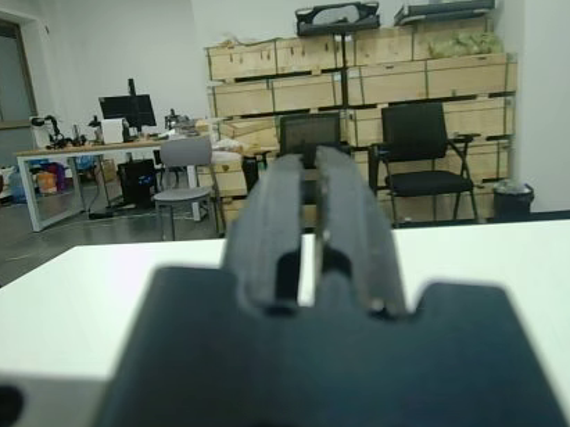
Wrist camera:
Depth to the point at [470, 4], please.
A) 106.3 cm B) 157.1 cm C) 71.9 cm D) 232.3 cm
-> D) 232.3 cm
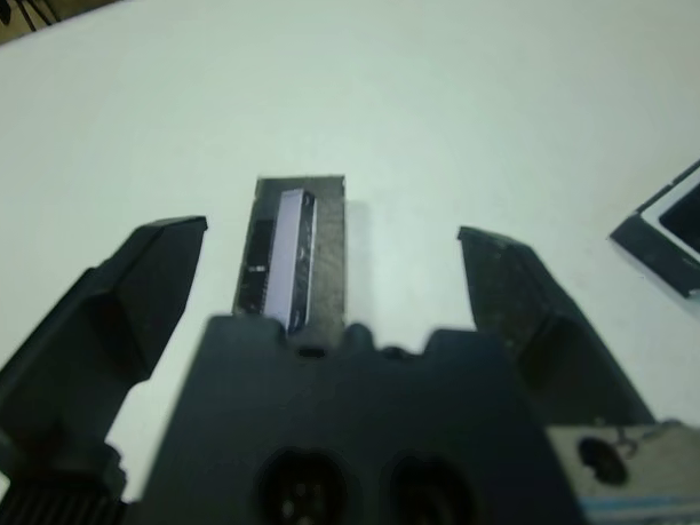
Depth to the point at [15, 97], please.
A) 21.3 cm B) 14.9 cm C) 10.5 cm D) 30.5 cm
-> D) 30.5 cm
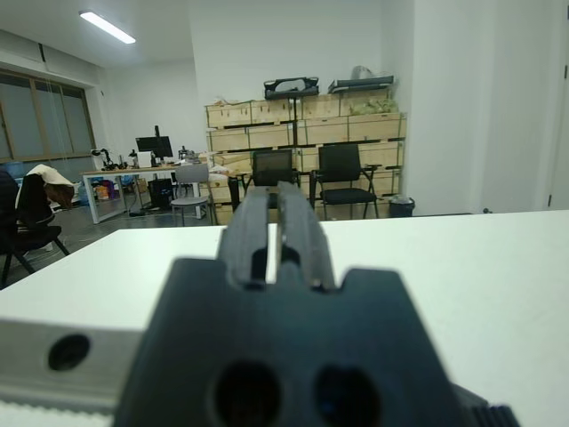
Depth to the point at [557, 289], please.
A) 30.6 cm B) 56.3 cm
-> A) 30.6 cm
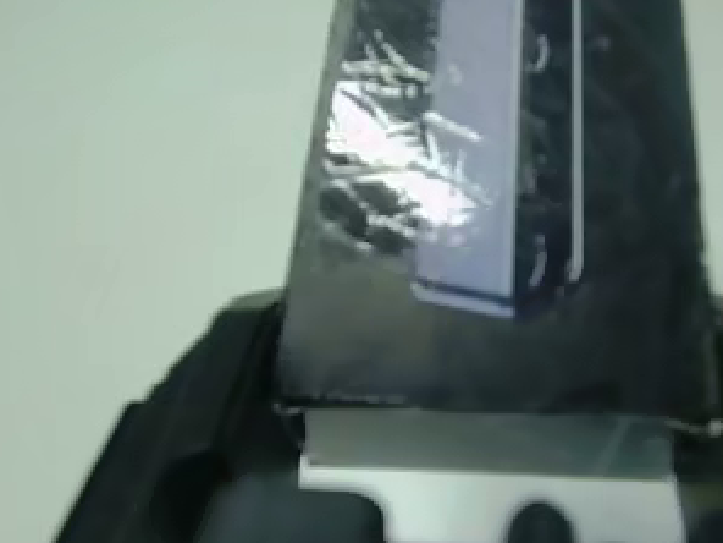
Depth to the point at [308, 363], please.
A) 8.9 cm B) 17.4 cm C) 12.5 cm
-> A) 8.9 cm
